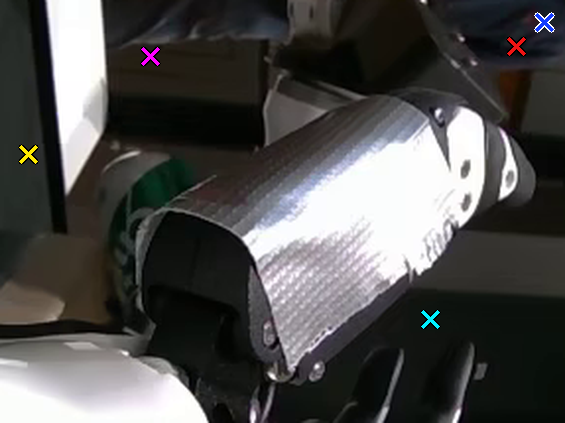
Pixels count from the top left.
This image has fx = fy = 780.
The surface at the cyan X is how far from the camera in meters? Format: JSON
{"estimate_m": 2.69}

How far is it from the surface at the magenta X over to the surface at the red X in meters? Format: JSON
{"estimate_m": 1.09}

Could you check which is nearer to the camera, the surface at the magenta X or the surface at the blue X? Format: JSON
{"estimate": "surface at the blue X"}

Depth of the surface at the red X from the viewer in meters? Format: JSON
{"estimate_m": 1.30}

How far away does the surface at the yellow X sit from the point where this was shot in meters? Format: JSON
{"estimate_m": 0.58}

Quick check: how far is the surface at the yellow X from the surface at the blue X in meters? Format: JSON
{"estimate_m": 0.96}

